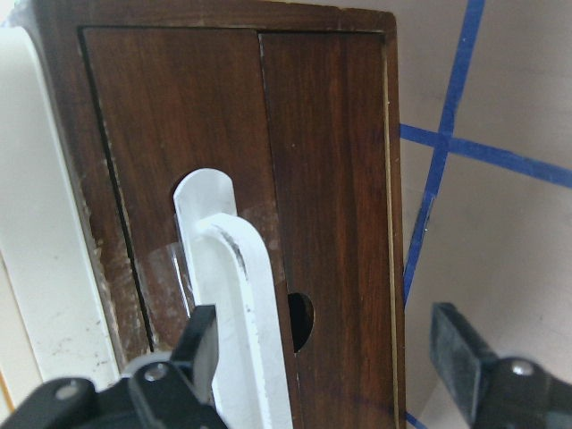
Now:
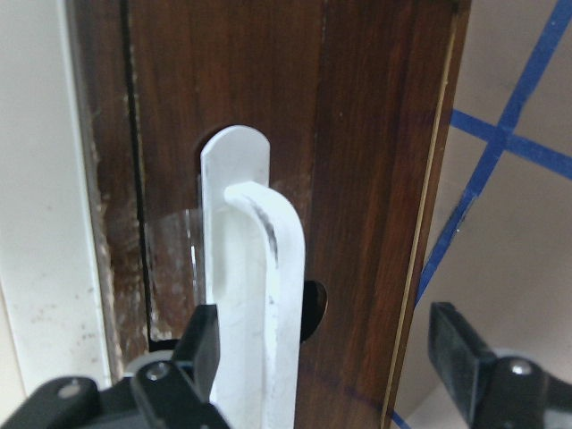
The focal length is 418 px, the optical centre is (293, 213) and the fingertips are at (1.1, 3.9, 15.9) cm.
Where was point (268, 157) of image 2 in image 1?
[232, 191]
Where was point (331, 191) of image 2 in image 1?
[297, 212]
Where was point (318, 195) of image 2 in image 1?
[286, 216]
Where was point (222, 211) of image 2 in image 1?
[199, 241]
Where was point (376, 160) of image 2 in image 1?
[335, 179]
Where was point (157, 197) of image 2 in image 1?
[142, 236]
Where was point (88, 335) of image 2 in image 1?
[101, 362]
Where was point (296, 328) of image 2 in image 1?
[275, 332]
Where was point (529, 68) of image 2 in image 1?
[453, 79]
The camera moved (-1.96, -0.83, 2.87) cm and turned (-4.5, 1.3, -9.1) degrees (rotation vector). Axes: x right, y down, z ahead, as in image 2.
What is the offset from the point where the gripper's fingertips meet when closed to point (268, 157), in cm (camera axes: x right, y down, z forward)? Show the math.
In image 1: (232, 191)
Lens distortion: small
With the camera's turn undone = (232, 191) rotated by (4.5, -1.3, 9.1) degrees = (229, 148)
Parallax in x = 229 − 268 = -39 px
Pixels from centre = 229 − 293 = -64 px
Depth = (focal length × move right − pixels from centre × move ahead) / parallax = (418 × (-1.96) − (-64) × 2.87) / (-39) = (-819.28 − (-183.68)) / (-39) = -635.6 / (-39) = 16.3 cm
Right of the camera = (x − centre x) × depth / focal length = (268 − 293) × 16.3 / 418 = -1.0 cm
Down from the camera = (y − centre y) × depth / focal length = (157 − 213) × 16.3 / 418 = -2.2 cm
Offset = (right, down, depth) − fingertips = (-1.0, -2.2, 16.3) − (1.1, 3.9, 15.9) = (-2.1, -6.1, 0.4) cm
If I closed now, would that point be between the fingertips? no
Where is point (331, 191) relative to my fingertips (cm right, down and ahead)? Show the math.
In image 1: (297, 212)
Lens distortion: small
With the camera's turn undone = (297, 212) rotated by (4.5, -1.3, 9.1) degrees = (290, 179)
Parallax in x = 290 − 331 = -41 px
Pixels from centre = 290 − 293 = -3 px
Depth = (focal length × move right − pixels from centre × move ahead) / parallax = (418 × (-1.96) − (-3) × 2.87) / (-41) = (-819.28 − (-8.61)) / (-41) = -810.67 / (-41) = 19.8 cm
Right of the camera = (x − centre x) × depth / focal length = (331 − 293) × 19.8 / 418 = 1.8 cm
Down from the camera = (y − centre y) × depth / focal length = (191 − 213) × 19.8 / 418 = -1.0 cm
Offset = (right, down, depth) − fingertips = (1.8, -1.0, 19.8) − (1.1, 3.9, 15.9) = (0.7, -4.9, 3.9) cm
If I closed now, would that point be between the fingertips? no
